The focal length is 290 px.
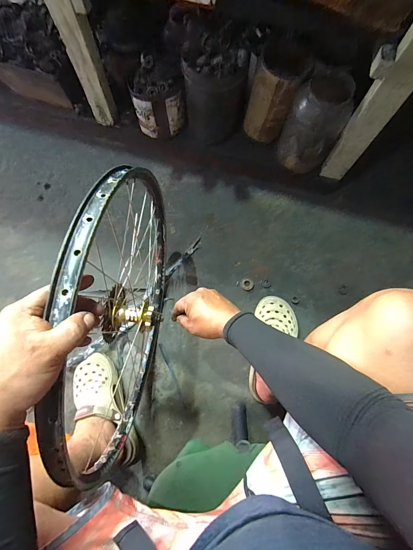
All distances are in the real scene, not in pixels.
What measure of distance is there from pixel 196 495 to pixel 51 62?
1.087m

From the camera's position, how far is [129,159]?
1008mm

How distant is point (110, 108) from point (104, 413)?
85.9cm

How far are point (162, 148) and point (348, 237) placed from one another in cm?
68.4

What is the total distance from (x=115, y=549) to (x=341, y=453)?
0.959ft

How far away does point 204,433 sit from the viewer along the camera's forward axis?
78.8 cm

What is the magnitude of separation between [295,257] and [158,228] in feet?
1.485

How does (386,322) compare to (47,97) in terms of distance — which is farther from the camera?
(47,97)

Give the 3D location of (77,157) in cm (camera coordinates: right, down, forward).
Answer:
(-44.9, -40.8, 100.3)

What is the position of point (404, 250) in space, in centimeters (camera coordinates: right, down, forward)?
(61.3, -7.6, 89.4)

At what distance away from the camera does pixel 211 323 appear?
494 millimetres

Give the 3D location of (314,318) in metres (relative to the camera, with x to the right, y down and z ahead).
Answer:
(0.329, 0.133, 0.878)

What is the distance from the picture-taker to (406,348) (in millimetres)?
352

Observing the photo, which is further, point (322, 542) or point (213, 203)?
point (213, 203)

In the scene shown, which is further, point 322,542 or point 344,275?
point 344,275

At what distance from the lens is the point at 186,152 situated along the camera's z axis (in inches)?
37.41

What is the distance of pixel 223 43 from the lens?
674 mm

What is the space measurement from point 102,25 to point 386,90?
0.767m

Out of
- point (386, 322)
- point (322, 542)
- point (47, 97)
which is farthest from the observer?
point (47, 97)

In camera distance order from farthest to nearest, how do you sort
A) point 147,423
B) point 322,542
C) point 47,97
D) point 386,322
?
point 47,97
point 147,423
point 386,322
point 322,542

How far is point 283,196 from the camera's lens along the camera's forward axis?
3.194ft

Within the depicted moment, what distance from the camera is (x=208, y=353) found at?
2.781 ft

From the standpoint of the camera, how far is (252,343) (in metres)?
0.444
